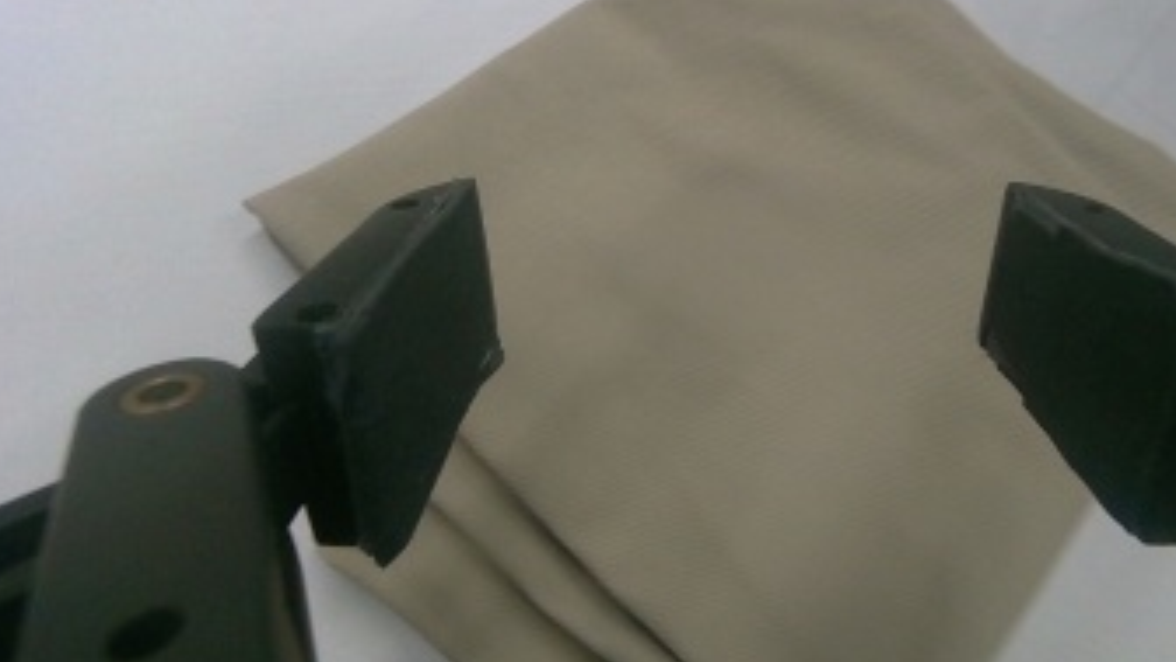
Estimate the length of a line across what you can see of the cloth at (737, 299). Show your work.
Actual span ≈ 18.7 cm
Edge pixels: (444, 649), (968, 24)
Span in pixels = sqrt((968 - 444)^2 + (649 - 24)^2) = 816 px
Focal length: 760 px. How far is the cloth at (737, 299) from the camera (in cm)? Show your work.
Distance from the camera = focal length * actual span / span in pixels = 760 * 18.7 / 816 = 17.4 cm
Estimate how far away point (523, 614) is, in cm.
14.0
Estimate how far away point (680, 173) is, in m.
0.18
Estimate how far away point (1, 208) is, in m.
0.17
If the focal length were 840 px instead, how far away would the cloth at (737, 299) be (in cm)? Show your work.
Distance from the camera = focal length * actual span / span in pixels = 840 * 18.7 / 816 = 19.2 cm
